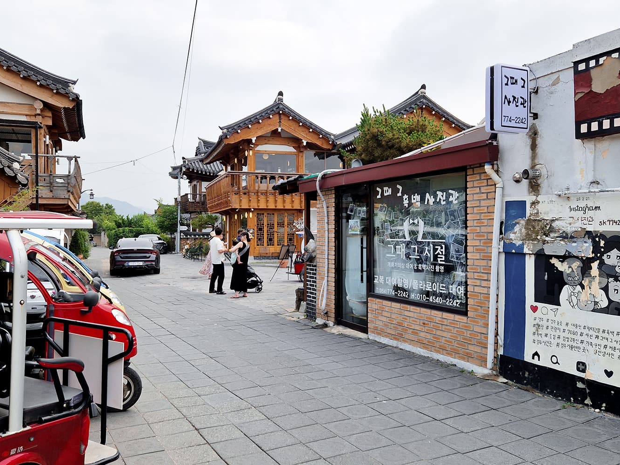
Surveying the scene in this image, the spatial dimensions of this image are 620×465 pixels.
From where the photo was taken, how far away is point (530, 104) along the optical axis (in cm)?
495

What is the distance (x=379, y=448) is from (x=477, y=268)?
2.51 metres

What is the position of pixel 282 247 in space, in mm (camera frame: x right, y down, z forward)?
(-1006, 535, 18172)

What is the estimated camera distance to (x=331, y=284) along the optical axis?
8.16m

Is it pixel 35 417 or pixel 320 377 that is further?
pixel 320 377

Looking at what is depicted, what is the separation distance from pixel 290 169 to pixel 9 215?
80.6 ft

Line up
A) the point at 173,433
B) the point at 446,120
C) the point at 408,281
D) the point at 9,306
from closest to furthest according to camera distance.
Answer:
the point at 173,433, the point at 9,306, the point at 408,281, the point at 446,120

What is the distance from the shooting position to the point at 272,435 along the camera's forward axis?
393 cm

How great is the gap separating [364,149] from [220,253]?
534 cm

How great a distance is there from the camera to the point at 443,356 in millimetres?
5952

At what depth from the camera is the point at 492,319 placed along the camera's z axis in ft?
17.2

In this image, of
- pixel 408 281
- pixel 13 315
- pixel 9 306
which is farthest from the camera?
pixel 408 281

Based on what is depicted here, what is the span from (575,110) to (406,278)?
293 cm

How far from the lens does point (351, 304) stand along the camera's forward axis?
25.7ft

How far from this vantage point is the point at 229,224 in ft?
98.1

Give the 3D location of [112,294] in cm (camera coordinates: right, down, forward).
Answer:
(-199, 63, 499)

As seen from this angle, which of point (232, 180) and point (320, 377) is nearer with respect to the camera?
point (320, 377)

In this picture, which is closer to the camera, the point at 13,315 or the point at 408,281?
the point at 13,315

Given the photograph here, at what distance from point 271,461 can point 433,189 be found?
3.88 metres

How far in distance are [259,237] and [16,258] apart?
23291 millimetres

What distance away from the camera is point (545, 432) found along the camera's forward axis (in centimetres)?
394

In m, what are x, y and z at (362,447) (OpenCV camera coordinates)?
(0.39, 1.60, 3.72)

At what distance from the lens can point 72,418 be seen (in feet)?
9.26
